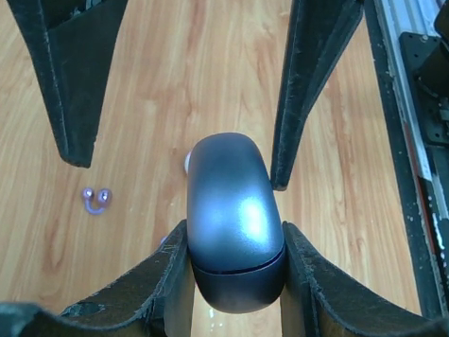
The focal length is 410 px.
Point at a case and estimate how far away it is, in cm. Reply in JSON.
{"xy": [233, 207], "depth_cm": 11.2}
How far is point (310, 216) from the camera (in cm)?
44.2
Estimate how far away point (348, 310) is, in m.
0.076
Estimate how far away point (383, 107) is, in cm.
54.2
